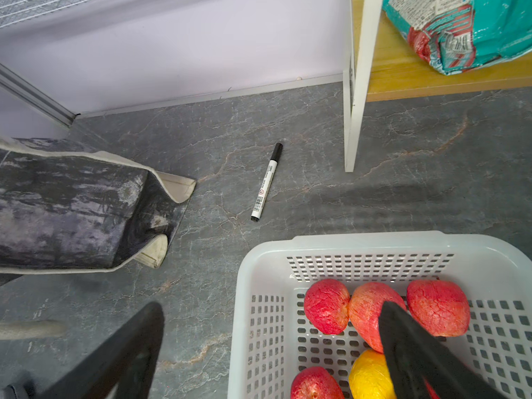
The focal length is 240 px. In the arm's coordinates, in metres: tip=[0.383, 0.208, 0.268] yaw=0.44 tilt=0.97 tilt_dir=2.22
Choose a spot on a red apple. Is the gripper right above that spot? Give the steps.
Red apple: at (314, 385)
Going straight down, the gripper lands at: (318, 310)
Error right in the image ≈ -0.010 m
Error up in the image ≈ -0.064 m
Image right, in the arm's axes = (cos(yaw), sin(yaw)) = (cos(0.44), sin(0.44)) = (0.905, 0.426)
Image up, in the arm's axes = (-sin(yaw), cos(yaw)) = (-0.426, 0.905)
Move = error right × image right + error up × image up = -0.010 × (0.905, 0.426) + (-0.064) × (-0.426, 0.905) = (0.018, -0.062) m
Target = tip + move = (0.383, 0.208) + (0.018, -0.062) = (0.401, 0.146) m
Length of the move = √(0.018² + (-0.062)²) = 0.065 m
Lined up (within 0.02 m)? 0.065 ≥ 0.02, so no
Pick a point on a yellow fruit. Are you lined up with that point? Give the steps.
Yellow fruit: at (371, 385)
Going straight down, the gripper lands at: (318, 310)
Error right in the image ≈ 0.045 m
Error up in the image ≈ -0.060 m
Image right, in the arm's axes = (cos(yaw), sin(yaw)) = (cos(0.44), sin(0.44)) = (0.905, 0.426)
Image up, in the arm's axes = (-sin(yaw), cos(yaw)) = (-0.426, 0.905)
Move = error right × image right + error up × image up = 0.045 × (0.905, 0.426) + (-0.060) × (-0.426, 0.905) = (0.066, -0.035) m
Target = tip + move = (0.383, 0.208) + (0.066, -0.035) = (0.449, 0.173) m
Length of the move = √(0.066² + (-0.035)²) = 0.075 m
Lined up (within 0.02 m)? 0.075 ≥ 0.02, so no
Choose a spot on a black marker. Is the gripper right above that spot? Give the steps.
Black marker: at (258, 206)
Going straight down, the gripper lands at: (318, 310)
Error right in the image ≈ -0.086 m
Error up in the image ≈ 0.140 m
Image right, in the arm's axes = (cos(yaw), sin(yaw)) = (cos(0.44), sin(0.44)) = (0.905, 0.426)
Image up, in the arm's axes = (-sin(yaw), cos(yaw)) = (-0.426, 0.905)
Move = error right × image right + error up × image up = -0.086 × (0.905, 0.426) + 0.140 × (-0.426, 0.905) = (-0.137, 0.090) m
Target = tip + move = (0.383, 0.208) + (-0.137, 0.090) = (0.246, 0.298) m
Length of the move = √((-0.137)² + 0.090²) = 0.164 m
Lined up (within 0.02 m)? 0.164 ≥ 0.02, so no
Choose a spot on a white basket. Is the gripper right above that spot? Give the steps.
White basket: at (516, 347)
Going straight down, the gripper lands at: (318, 310)
Error right in the image ≈ 0.166 m
Error up in the image ≈ -0.027 m
Image right, in the arm's axes = (cos(yaw), sin(yaw)) = (cos(0.44), sin(0.44)) = (0.905, 0.426)
Image up, in the arm's axes = (-sin(yaw), cos(yaw)) = (-0.426, 0.905)
Move = error right × image right + error up × image up = 0.166 × (0.905, 0.426) + (-0.027) × (-0.426, 0.905) = (0.162, 0.046) m
Target = tip + move = (0.383, 0.208) + (0.162, 0.046) = (0.545, 0.254) m
Length of the move = √(0.162² + 0.046²) = 0.168 m
Lined up (within 0.02 m)? 0.168 ≥ 0.02, so no
